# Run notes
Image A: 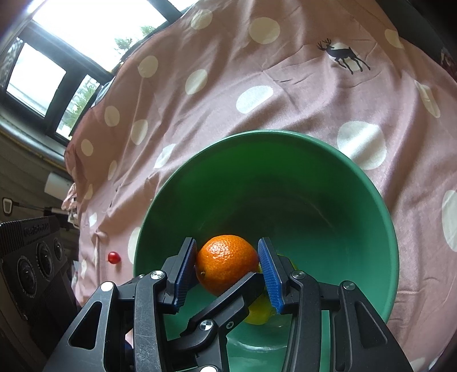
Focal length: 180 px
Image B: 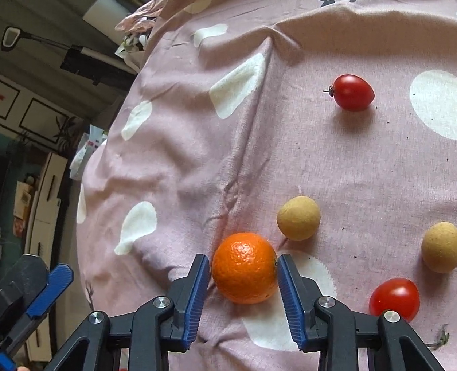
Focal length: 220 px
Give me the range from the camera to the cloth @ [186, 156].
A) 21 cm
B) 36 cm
A)
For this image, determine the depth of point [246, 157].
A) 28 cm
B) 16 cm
B)
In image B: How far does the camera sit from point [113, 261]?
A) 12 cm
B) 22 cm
B)
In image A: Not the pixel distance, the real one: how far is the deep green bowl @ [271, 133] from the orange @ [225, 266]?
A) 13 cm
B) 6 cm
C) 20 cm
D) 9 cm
D)
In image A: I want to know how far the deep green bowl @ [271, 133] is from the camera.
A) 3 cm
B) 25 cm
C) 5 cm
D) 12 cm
D)
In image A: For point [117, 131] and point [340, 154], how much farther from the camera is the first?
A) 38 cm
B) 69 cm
A)
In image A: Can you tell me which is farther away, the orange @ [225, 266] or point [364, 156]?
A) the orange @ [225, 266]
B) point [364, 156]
B)
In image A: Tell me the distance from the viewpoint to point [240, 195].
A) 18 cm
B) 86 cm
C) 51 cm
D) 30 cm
A)
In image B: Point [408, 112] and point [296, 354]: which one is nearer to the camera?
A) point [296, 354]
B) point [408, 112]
A)
